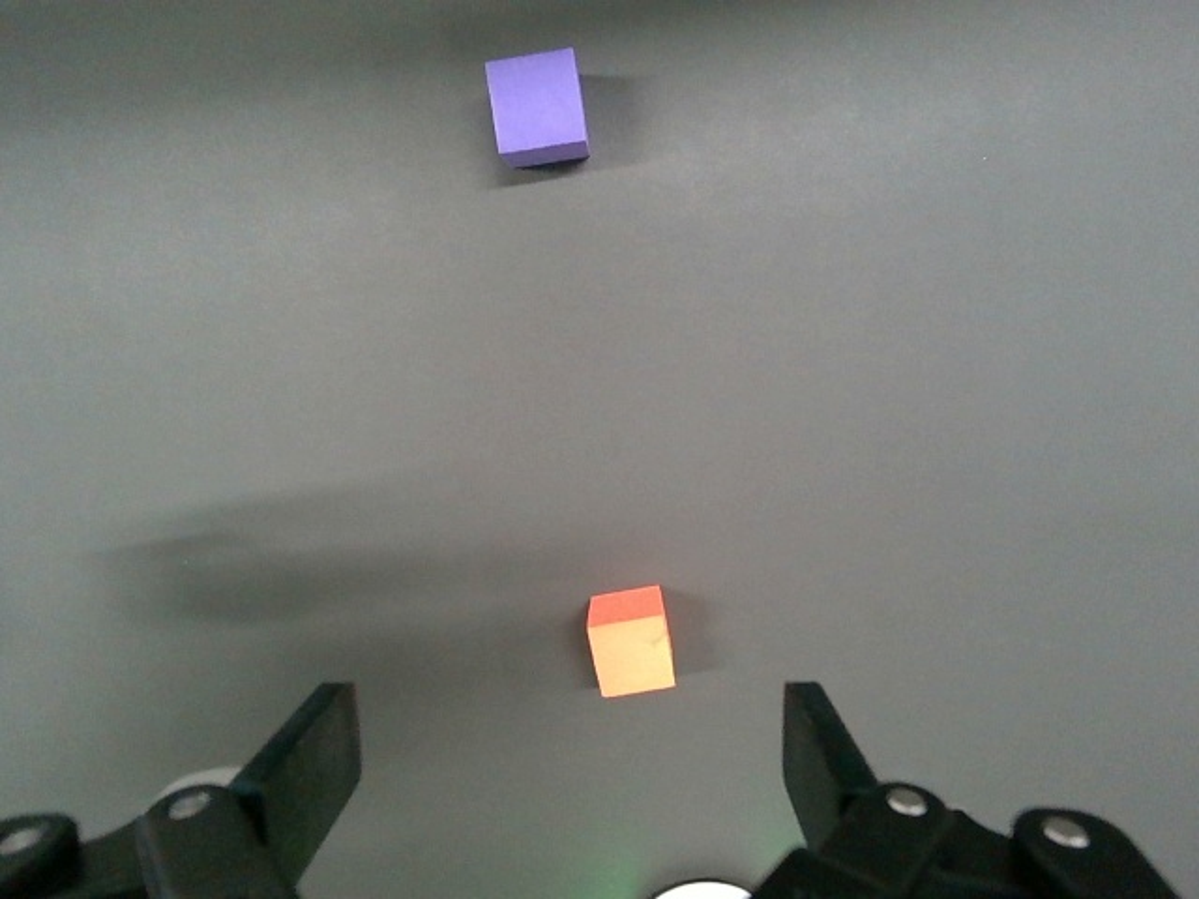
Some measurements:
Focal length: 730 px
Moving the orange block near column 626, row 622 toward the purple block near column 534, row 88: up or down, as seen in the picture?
up
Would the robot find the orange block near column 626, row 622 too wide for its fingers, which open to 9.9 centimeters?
no
